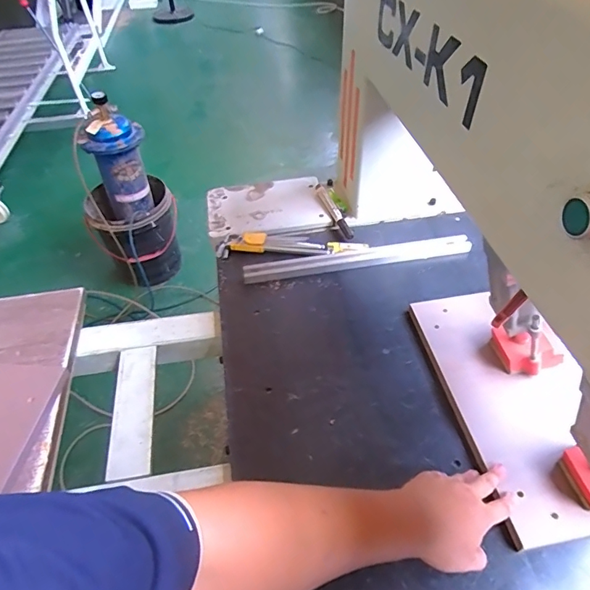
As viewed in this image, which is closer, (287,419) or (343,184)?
(287,419)

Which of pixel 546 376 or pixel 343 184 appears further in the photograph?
pixel 343 184

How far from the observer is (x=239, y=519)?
30.8cm

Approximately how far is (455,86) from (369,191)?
0.419 meters

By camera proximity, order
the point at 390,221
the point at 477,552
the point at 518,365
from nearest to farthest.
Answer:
the point at 477,552 < the point at 518,365 < the point at 390,221

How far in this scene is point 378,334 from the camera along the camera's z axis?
69.8cm

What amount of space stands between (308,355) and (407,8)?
468 mm

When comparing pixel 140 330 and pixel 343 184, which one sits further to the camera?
pixel 343 184

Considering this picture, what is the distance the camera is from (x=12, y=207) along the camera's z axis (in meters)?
2.205

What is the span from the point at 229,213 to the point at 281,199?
0.383 feet

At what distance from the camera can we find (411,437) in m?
0.584

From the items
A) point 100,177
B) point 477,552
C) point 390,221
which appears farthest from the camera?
point 100,177

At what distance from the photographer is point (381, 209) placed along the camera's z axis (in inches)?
34.46

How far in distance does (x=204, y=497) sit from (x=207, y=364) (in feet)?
4.172

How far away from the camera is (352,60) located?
0.731 metres

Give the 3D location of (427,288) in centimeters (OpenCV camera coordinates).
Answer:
(23.2, -1.1, 76.1)

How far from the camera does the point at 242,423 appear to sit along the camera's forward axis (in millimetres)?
605

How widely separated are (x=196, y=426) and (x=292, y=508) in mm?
1238

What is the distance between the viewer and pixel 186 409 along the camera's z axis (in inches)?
59.86

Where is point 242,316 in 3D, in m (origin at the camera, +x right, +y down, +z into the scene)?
(-0.089, 0.036, 0.740)

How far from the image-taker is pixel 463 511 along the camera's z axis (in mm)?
432

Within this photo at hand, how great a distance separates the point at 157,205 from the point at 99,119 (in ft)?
1.138

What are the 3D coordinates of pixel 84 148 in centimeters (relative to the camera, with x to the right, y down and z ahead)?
(-73.9, -51.6, 153.6)
